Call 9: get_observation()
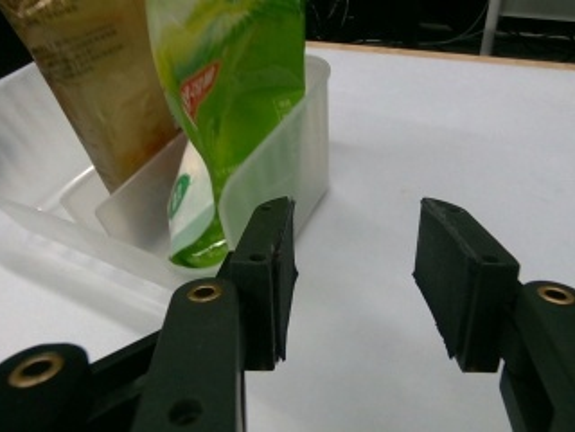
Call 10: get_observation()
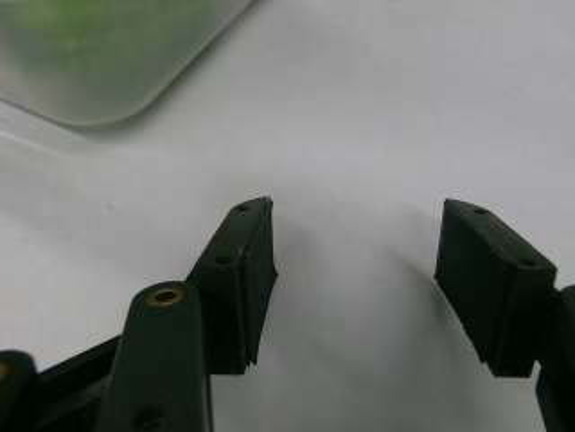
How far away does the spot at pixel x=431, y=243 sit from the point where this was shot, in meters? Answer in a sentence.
The camera is 0.114 m from the spot at pixel x=431, y=243.

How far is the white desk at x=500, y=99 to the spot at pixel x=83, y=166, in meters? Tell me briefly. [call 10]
Close to 0.151 m.

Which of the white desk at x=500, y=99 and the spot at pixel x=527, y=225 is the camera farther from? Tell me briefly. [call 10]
the white desk at x=500, y=99

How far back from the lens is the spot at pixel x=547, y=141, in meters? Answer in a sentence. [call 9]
Its depth is about 0.280 m.

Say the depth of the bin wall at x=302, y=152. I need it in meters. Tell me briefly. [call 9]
0.220 m.

